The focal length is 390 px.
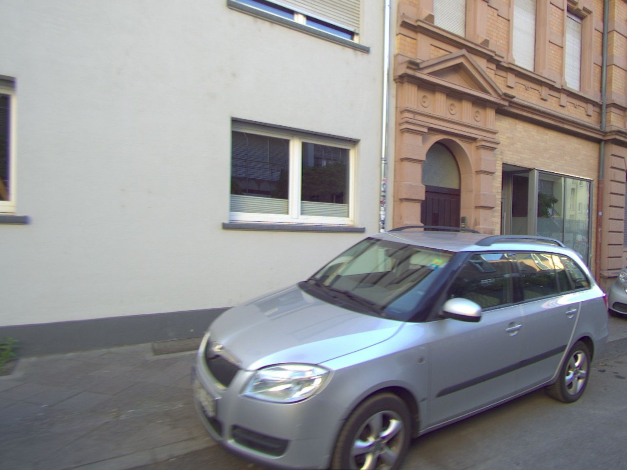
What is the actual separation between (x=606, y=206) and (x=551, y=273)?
29.0 ft

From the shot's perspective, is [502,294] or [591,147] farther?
[591,147]

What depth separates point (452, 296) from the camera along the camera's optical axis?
445 centimetres

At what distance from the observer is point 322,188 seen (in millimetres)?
9165

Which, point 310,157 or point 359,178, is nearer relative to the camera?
point 359,178

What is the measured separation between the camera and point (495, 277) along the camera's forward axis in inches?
128

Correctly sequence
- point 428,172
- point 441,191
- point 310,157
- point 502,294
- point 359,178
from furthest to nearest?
1. point 310,157
2. point 428,172
3. point 441,191
4. point 359,178
5. point 502,294

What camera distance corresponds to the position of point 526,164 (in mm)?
8590

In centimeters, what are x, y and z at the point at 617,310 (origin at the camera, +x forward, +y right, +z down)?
(673, 560, 134)

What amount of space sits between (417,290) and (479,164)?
4.62 metres

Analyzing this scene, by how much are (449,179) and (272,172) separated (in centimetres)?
550

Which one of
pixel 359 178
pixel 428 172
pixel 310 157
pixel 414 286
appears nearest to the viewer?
pixel 414 286

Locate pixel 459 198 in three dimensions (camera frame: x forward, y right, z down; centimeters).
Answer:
(784, 303, -72)

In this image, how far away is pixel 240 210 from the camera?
566cm

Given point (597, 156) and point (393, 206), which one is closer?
point (393, 206)

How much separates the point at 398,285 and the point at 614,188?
31.7ft

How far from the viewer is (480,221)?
25.0ft

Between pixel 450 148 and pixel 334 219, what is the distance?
3105 millimetres

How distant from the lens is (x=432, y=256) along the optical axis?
9.57ft

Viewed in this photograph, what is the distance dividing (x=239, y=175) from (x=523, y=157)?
7.68 m

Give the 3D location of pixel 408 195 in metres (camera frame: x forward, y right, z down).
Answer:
(6.65, 1.67, -0.67)

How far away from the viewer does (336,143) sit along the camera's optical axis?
6.44 metres

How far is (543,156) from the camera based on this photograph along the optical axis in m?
8.89
